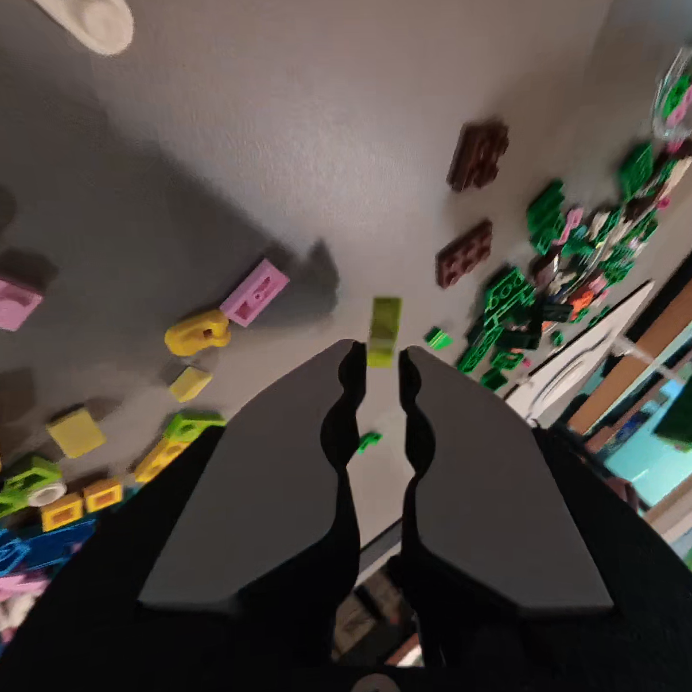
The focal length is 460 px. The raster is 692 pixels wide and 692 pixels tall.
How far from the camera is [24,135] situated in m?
0.072

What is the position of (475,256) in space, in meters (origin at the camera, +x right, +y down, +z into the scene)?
(0.050, -0.032, 0.173)

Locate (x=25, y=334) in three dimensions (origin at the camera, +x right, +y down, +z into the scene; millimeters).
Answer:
(-58, -1, 90)

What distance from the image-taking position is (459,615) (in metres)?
0.064

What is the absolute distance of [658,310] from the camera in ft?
1.874

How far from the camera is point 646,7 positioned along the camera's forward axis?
5.65 inches

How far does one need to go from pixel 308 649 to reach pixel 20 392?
0.098 m

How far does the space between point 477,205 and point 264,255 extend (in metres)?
0.081

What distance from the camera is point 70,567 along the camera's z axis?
0.067 m

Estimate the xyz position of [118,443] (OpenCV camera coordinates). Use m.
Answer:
(-0.058, 0.027, 0.123)

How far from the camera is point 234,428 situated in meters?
0.094

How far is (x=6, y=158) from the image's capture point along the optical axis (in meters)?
0.072

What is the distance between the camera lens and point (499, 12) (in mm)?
110

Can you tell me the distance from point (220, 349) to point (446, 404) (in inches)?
2.41

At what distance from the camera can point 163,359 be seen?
11.4 cm
